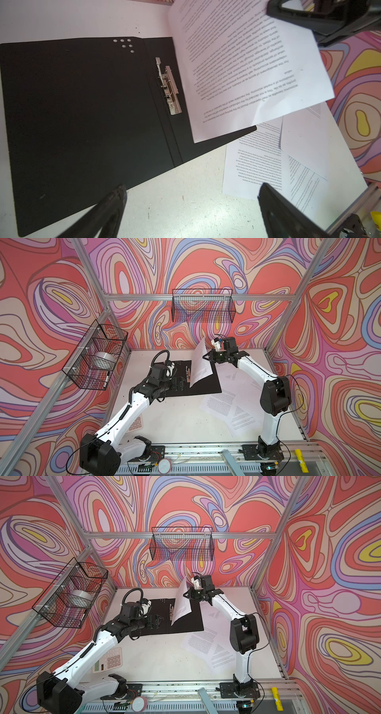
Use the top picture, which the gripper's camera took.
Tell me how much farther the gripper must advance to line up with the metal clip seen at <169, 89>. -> roughly 254 millimeters
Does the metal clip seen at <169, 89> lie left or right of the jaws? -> left
